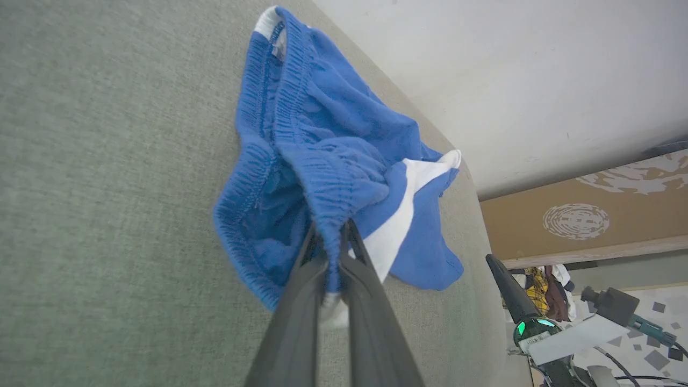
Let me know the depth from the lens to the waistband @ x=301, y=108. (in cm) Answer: 17.3
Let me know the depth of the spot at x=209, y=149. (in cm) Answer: 14.7
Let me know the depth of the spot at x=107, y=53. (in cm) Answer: 12.3
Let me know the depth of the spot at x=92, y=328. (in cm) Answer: 10.0
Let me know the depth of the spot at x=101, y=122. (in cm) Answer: 11.4
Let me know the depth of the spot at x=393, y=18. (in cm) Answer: 46.7
